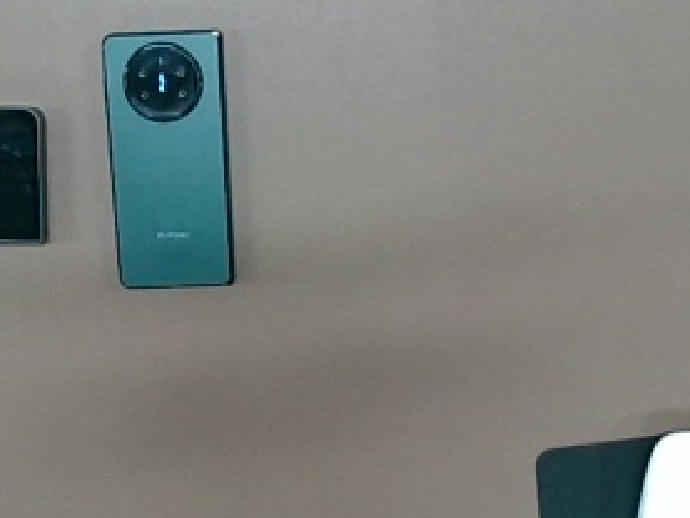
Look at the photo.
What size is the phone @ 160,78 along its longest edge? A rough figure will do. Around 15 cm long.
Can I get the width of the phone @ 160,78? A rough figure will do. I'd put it at 7 cm.
